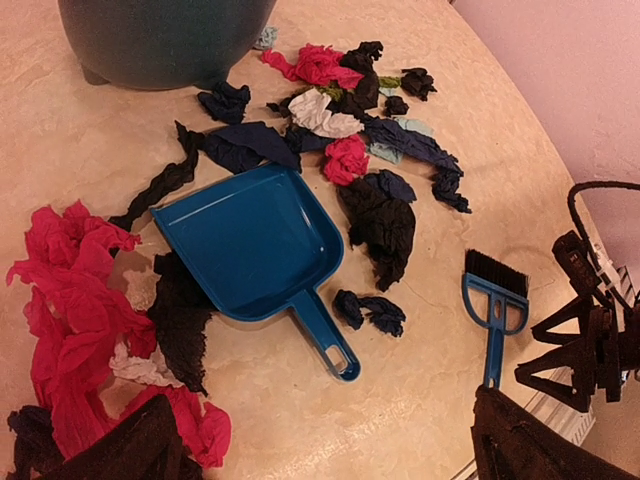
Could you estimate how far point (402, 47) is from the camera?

Roughly 46.8 cm.

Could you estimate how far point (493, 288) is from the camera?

Roughly 34.9 cm.

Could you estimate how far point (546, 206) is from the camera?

Roughly 46.6 cm.

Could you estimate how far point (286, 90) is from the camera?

Roughly 34.8 cm.

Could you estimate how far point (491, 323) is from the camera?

Roughly 33.6 cm.

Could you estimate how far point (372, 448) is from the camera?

Roughly 24.8 cm.

